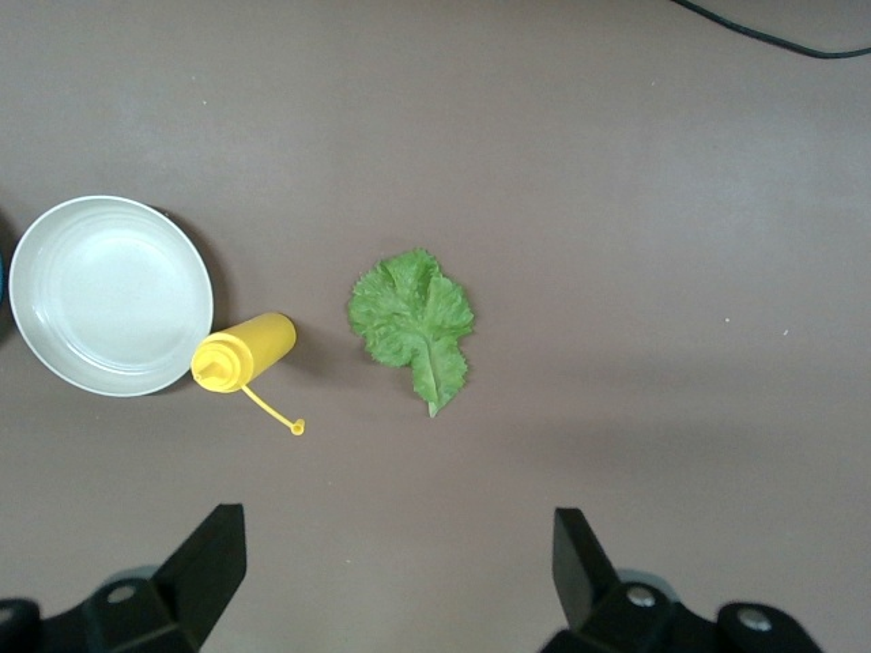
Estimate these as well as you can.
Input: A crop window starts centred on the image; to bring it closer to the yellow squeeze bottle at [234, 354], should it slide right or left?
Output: Left
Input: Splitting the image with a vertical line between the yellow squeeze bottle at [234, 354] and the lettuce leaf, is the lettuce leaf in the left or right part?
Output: Right
